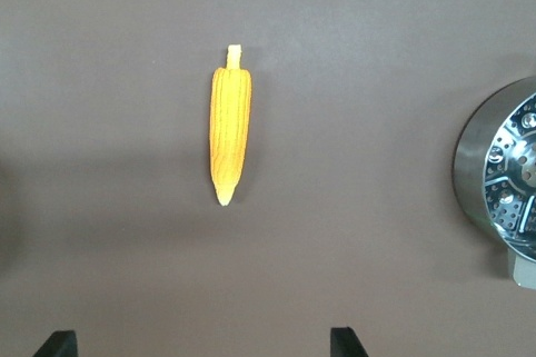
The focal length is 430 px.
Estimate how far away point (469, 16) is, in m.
0.544
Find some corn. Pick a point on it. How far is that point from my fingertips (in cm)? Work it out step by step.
Where the fingertips would meet: pixel (205, 334), depth ≈ 16.4 cm
Corn: pixel (229, 113), depth ≈ 54.7 cm
Ahead = object depth − fingertip depth = 54.7 − 16.4 = 38.3 cm
Right of the fingertips ≈ 0.6 cm
Down from the fingertips ≈ -14.0 cm
Straight-line distance = √(ahead² + right² + down²) = √(38.3² + 0.6² + (-14.0)²) = 40.8 cm
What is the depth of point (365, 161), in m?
0.589
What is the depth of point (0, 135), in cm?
60.2
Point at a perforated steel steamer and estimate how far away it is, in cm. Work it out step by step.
Position in the image: (534, 120)
Opposite edges: (520, 80), (520, 285)
Size in the image = 285 − 80 = 205 px
Actual size ≈ 26.2 cm
Depth = focal length × actual size ÷ size in the image = 430 × 26.2 ÷ 205 = 55.0 cm
